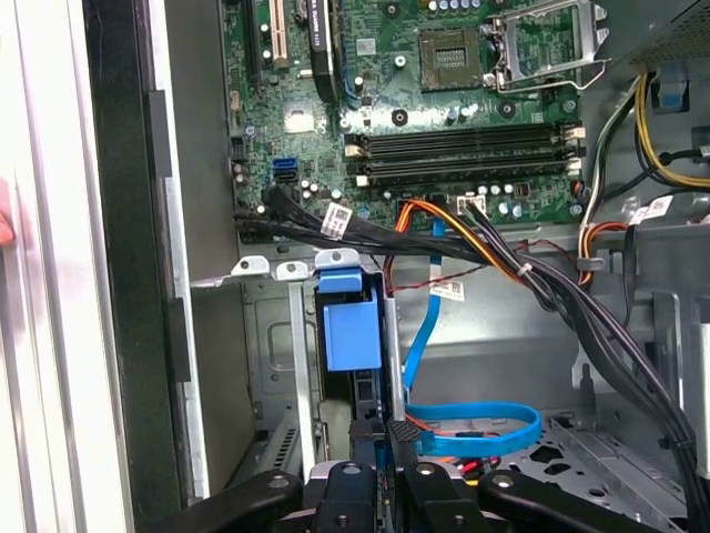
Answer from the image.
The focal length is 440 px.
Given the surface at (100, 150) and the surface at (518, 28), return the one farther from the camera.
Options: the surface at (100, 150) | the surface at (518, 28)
the surface at (518, 28)
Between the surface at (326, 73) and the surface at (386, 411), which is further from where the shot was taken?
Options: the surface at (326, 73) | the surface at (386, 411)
the surface at (326, 73)
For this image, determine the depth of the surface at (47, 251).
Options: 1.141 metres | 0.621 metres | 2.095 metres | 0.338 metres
0.338 metres
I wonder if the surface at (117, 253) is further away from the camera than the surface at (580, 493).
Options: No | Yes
No
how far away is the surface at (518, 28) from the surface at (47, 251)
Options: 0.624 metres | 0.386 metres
0.386 metres
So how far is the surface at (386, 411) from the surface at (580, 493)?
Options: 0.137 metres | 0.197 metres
0.137 metres
